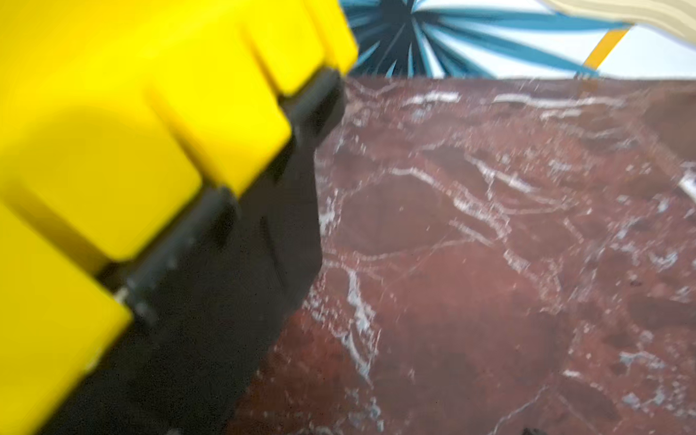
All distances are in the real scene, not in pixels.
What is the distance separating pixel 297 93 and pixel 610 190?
26.6 centimetres

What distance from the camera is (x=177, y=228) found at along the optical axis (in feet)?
0.224

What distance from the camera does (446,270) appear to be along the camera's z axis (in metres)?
0.221

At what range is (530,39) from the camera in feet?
1.227

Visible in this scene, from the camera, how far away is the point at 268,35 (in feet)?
0.296

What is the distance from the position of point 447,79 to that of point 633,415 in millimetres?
313

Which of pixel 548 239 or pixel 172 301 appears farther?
pixel 548 239

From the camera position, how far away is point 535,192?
26.4cm

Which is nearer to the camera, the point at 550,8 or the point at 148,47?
the point at 148,47

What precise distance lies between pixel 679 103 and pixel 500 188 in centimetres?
21.9

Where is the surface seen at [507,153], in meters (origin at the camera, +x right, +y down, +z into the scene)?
(0.134, -0.048, 0.295)

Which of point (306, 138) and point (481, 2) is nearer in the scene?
point (306, 138)

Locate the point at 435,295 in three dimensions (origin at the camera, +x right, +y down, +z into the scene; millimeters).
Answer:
(53, 45, 209)

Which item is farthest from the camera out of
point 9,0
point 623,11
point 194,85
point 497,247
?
point 623,11

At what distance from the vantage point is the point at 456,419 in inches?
6.42

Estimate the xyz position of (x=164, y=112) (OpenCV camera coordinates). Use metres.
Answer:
(-0.035, -0.018, 0.068)

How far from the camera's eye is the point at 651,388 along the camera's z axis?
0.169 meters

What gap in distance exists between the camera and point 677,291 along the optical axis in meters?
0.204

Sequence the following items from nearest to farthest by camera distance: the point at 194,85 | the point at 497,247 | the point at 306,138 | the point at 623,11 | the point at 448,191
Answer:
1. the point at 194,85
2. the point at 306,138
3. the point at 497,247
4. the point at 448,191
5. the point at 623,11

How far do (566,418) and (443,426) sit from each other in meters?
0.060

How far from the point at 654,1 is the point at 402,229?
13.26 inches

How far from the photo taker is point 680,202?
0.252 metres

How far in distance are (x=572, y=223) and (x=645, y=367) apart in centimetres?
9.5
